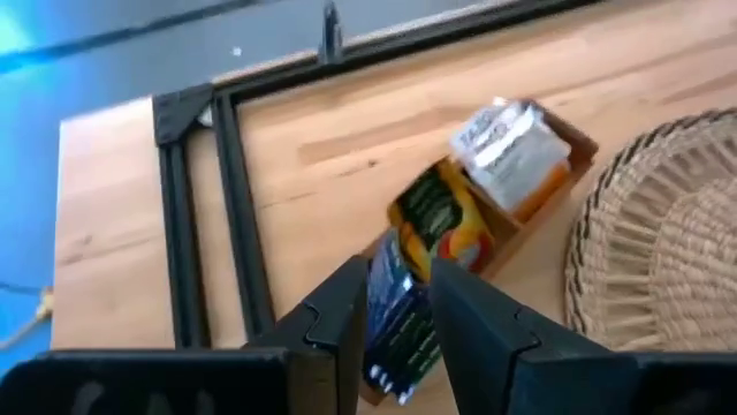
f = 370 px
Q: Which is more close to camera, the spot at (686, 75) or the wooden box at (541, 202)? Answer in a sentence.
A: Looking at the spot at (686, 75) and the wooden box at (541, 202), what sits nearer the lens is the wooden box at (541, 202).
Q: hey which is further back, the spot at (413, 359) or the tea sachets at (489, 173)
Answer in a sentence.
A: Comparing the tea sachets at (489, 173) and the spot at (413, 359), the more distant object is the tea sachets at (489, 173).
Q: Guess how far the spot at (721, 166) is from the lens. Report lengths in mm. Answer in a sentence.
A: The camera is separated from the spot at (721, 166) by 322 mm.
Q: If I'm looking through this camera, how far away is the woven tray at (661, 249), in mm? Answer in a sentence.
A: The woven tray at (661, 249) has a depth from the camera of 298 mm.
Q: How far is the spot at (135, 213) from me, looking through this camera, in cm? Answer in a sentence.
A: From the viewpoint of this photo, the spot at (135, 213) is 34.7 cm away.
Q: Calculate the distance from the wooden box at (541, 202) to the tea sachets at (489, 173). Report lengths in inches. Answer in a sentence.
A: A string stretched from the wooden box at (541, 202) to the tea sachets at (489, 173) would measure 2.3 in.
